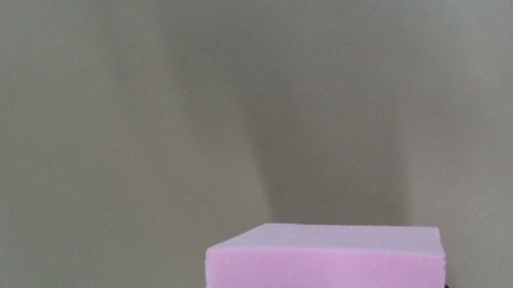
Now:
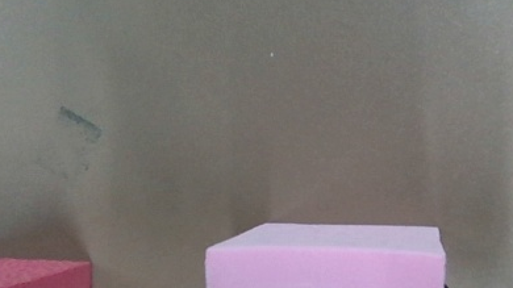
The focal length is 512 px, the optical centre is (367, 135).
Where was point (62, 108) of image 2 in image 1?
out of view
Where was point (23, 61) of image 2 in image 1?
out of view
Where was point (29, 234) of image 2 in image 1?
out of view
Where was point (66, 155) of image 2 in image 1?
out of view
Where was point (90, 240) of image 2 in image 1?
out of view
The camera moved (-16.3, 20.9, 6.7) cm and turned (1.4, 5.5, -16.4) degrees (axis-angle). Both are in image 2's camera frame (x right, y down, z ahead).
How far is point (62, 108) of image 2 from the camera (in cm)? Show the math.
Match in image 1: out of view, so can't triangulate
Depth ≈ 19.8 cm
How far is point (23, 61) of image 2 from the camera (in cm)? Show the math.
Match in image 1: out of view, so can't triangulate
Depth ≈ 20.1 cm
